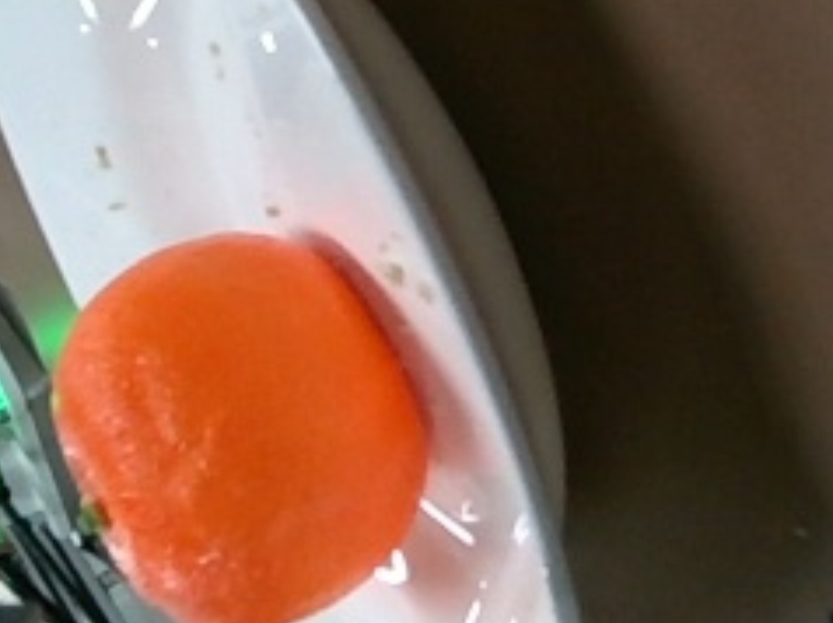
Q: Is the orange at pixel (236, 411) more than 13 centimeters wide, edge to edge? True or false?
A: false
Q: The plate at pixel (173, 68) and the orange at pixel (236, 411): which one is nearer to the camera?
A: the orange
